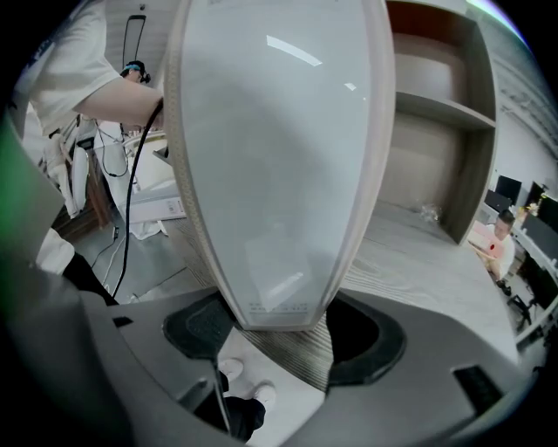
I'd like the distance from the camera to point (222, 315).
6.8 centimeters.
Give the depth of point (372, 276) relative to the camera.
13.6 centimeters.
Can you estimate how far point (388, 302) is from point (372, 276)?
10.7 centimeters.
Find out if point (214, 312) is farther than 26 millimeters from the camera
Yes.
